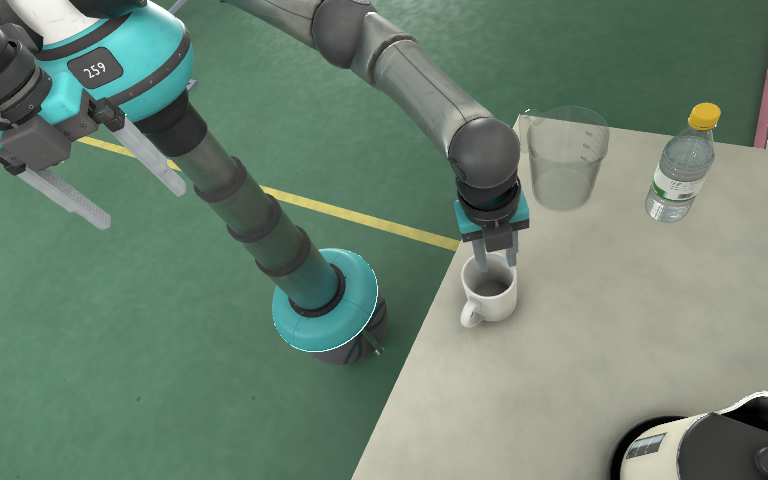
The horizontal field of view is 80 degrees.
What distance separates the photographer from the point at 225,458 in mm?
1656

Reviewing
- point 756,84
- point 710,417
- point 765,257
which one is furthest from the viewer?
point 756,84

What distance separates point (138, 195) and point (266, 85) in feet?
3.259

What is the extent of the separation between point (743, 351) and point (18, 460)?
247.3cm

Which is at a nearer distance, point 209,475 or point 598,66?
point 209,475

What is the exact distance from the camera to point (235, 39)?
3206 millimetres

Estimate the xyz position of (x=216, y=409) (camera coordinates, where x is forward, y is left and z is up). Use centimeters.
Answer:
(176.7, 64.8, -65.6)

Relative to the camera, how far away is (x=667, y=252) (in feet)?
2.364

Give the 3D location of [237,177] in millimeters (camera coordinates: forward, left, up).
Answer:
(973, 312, 133)

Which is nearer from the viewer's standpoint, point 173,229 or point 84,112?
point 84,112

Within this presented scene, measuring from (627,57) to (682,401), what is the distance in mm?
2039

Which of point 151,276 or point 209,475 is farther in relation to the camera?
point 151,276

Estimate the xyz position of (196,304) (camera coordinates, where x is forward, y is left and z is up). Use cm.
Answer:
(206.2, 84.7, -29.1)

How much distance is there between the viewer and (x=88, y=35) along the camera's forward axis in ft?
2.113

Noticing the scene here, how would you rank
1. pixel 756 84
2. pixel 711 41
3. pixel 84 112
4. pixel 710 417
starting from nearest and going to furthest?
1. pixel 84 112
2. pixel 710 417
3. pixel 756 84
4. pixel 711 41

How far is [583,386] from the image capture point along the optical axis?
65.2cm

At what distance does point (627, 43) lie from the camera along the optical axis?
2.213m

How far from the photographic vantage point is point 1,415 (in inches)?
79.53

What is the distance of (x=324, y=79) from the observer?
2.694 meters

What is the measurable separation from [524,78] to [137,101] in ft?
6.498

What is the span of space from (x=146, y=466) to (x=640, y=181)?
1888 millimetres

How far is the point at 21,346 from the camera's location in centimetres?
220.6

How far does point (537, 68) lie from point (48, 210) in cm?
288.7
